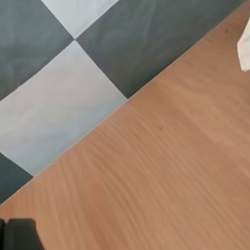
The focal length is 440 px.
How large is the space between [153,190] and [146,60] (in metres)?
0.16

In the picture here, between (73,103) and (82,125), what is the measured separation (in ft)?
0.10

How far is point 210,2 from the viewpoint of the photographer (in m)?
0.45

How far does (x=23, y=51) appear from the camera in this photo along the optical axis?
1.408ft

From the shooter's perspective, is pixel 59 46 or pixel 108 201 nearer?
pixel 108 201

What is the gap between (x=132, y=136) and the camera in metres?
0.41

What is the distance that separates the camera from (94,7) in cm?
42.8

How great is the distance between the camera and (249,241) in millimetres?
254

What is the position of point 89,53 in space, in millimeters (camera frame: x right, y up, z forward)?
(-36, 72, 441)

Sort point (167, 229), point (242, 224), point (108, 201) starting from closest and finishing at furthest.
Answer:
point (242, 224) → point (167, 229) → point (108, 201)

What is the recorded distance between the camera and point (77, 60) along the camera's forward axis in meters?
0.44

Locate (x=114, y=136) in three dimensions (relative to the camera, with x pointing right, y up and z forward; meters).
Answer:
(-0.011, -0.012, 0.423)

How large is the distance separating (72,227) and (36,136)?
0.14 metres

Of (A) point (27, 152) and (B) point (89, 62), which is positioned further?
(A) point (27, 152)

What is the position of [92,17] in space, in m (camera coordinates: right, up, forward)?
(-0.033, 0.105, 0.431)

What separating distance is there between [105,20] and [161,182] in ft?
0.59

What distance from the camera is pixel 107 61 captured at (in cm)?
44.7

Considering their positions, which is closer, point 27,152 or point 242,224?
point 242,224

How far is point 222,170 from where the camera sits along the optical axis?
30.7 cm

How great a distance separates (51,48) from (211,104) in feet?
0.55

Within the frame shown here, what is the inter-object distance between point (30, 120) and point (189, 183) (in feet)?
0.70

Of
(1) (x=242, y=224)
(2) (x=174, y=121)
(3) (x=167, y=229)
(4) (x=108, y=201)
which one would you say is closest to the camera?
(1) (x=242, y=224)

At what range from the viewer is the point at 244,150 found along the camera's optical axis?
308 mm
